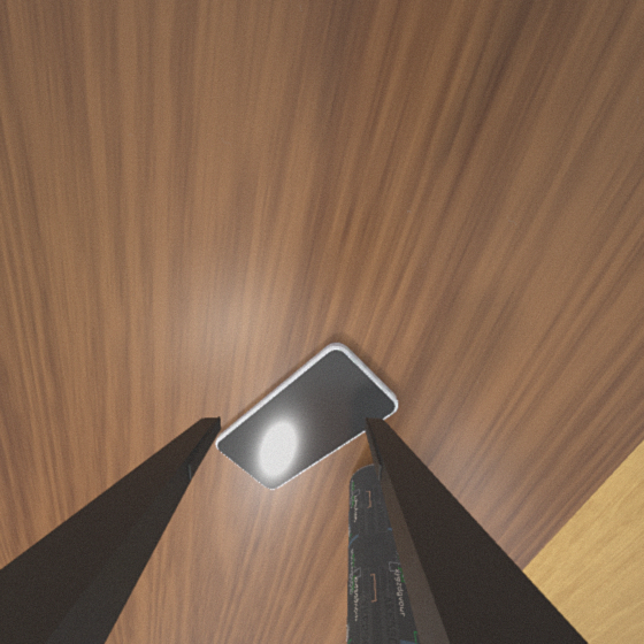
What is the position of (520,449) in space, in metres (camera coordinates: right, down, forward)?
(0.151, 0.097, 0.215)

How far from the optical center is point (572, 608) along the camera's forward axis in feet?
4.338

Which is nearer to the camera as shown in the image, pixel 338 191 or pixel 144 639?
pixel 338 191

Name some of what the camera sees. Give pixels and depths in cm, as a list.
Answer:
- phone (307, 418): 21.5 cm
- can (375, 569): 16.4 cm

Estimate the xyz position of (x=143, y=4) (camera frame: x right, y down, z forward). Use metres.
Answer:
(-0.089, -0.159, 0.141)

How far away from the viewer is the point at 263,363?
211mm

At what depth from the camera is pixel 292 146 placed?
0.515 feet

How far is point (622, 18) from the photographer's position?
4.93 inches

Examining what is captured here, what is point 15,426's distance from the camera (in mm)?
265

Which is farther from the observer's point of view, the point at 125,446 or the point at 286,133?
the point at 125,446

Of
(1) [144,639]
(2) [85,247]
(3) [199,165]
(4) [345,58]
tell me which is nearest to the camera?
(4) [345,58]

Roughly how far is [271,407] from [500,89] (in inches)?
9.15

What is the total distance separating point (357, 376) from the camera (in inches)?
7.76

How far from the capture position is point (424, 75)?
5.50 inches

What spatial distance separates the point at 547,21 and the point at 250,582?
1.664 ft

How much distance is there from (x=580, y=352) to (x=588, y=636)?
7.397 feet

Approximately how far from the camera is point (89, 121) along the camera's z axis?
0.163m

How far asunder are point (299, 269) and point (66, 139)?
0.157m
